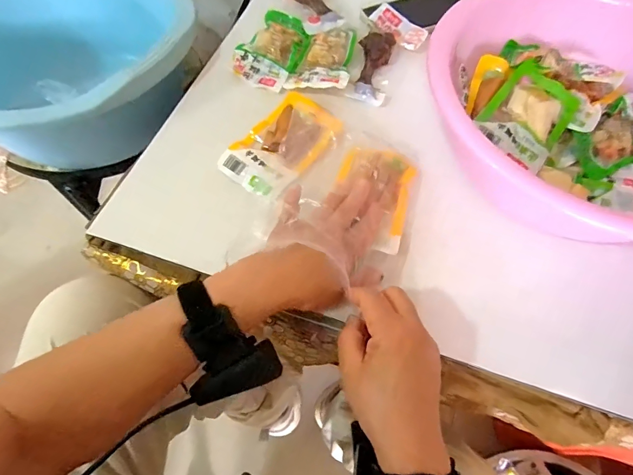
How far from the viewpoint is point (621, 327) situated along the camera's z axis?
353 millimetres

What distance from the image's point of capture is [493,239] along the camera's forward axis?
400 millimetres

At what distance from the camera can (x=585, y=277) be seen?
37.8cm

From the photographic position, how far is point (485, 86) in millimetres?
415

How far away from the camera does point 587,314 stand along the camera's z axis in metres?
0.362

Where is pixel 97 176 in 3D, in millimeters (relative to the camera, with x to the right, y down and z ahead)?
(-329, -91, 571)

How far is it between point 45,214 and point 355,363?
3.184ft

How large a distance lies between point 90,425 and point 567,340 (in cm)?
39.5

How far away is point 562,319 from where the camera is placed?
1.180ft

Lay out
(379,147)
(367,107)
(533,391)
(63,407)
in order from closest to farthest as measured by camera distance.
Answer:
1. (63,407)
2. (533,391)
3. (379,147)
4. (367,107)

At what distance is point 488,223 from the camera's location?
40.9 centimetres

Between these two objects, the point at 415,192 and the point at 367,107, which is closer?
the point at 415,192

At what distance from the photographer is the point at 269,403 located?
1.999 feet

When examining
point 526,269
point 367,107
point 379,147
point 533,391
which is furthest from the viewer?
point 367,107

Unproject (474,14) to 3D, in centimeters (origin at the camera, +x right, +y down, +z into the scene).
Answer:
(17.4, -24.6, 41.9)

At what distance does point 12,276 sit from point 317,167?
91.2cm

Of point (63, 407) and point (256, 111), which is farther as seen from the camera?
point (256, 111)

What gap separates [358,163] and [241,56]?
0.221 metres

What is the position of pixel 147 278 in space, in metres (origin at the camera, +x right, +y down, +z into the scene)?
(-0.175, 0.042, 0.395)

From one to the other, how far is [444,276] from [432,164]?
139mm

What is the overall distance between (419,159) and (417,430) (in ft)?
0.972

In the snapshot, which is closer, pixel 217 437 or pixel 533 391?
pixel 533 391

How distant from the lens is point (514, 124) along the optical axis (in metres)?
0.387
